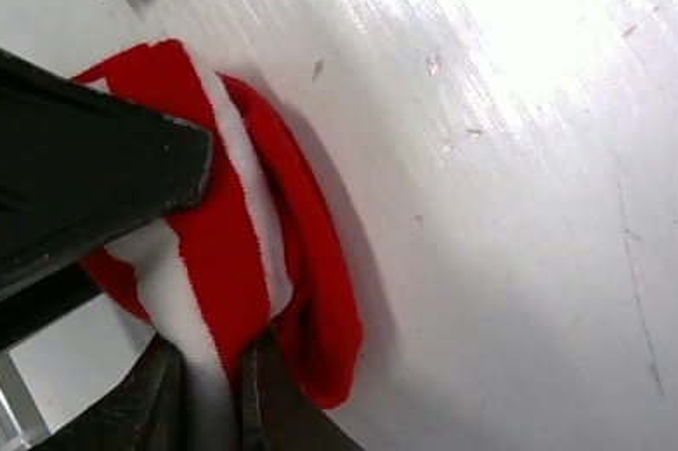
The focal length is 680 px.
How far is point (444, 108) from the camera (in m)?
0.123
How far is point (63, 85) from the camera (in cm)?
11.4
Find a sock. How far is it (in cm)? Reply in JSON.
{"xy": [241, 264], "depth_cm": 12.3}
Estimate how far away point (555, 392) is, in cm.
12.4
